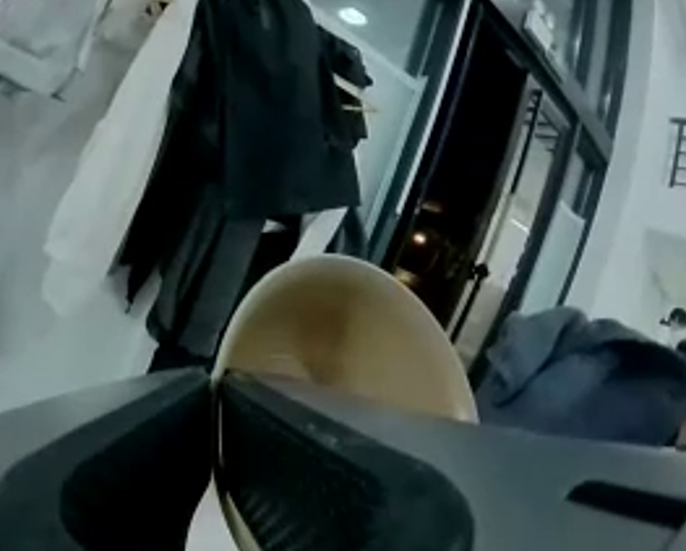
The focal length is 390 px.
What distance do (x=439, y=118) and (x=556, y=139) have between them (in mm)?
1492

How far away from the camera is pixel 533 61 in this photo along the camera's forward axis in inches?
92.68

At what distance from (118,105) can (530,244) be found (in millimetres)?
3023

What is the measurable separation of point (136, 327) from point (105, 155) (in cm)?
69.8

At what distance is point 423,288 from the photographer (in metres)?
2.35

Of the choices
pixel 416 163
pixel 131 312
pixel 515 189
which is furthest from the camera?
pixel 515 189

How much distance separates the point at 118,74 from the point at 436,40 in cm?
168.5

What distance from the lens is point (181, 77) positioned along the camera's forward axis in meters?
0.57

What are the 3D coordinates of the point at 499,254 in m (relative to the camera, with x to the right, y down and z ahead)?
(1.024, -0.112, 2.688)

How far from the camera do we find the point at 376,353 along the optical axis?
16.2 cm

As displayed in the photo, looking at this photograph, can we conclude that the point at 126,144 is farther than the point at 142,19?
No

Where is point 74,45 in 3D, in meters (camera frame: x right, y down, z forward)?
(-0.432, -0.379, 0.473)

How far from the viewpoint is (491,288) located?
9.101 feet

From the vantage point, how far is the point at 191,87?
0.58 meters

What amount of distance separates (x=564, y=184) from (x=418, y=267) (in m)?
1.64

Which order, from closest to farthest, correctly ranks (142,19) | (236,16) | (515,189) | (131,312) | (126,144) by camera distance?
(126,144), (236,16), (142,19), (131,312), (515,189)

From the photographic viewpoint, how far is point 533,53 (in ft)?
7.46

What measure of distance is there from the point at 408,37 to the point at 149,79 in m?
1.75

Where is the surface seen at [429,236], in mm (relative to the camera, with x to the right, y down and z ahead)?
(462, -201, 2199)

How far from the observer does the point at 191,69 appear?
0.58 meters

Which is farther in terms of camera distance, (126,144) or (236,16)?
(236,16)

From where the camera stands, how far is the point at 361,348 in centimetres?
16.1

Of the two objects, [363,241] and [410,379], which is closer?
[410,379]
